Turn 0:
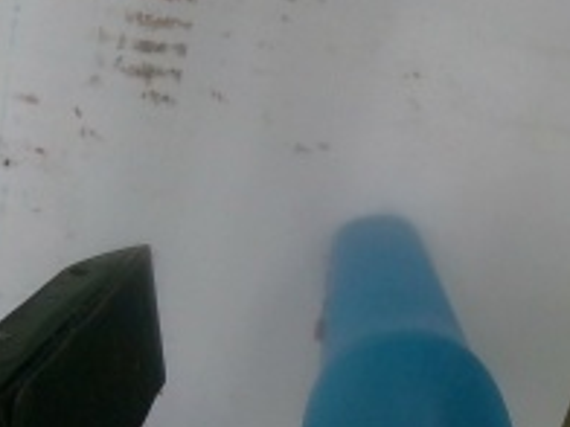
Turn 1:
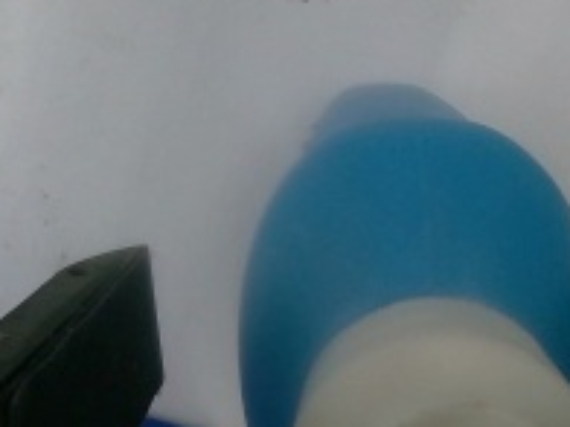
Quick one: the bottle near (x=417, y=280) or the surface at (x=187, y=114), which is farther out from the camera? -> surface at (x=187, y=114)
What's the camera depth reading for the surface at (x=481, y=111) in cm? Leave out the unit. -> 23.2
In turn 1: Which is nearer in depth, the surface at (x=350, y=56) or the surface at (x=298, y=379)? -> surface at (x=298, y=379)
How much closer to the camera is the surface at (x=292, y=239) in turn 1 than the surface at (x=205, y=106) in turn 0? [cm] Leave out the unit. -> 21.0
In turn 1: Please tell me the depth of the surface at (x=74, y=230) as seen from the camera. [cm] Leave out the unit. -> 26.0
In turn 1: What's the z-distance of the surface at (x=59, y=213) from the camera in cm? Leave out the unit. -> 25.9
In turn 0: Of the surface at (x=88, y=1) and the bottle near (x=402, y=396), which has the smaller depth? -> bottle near (x=402, y=396)
